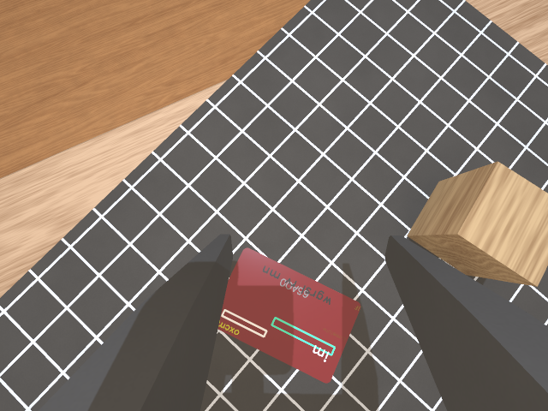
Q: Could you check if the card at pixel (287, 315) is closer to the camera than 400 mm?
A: yes
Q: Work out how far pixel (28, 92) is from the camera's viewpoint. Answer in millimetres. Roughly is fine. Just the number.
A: 1010
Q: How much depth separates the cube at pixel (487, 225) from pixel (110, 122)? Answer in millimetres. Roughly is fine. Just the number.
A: 874
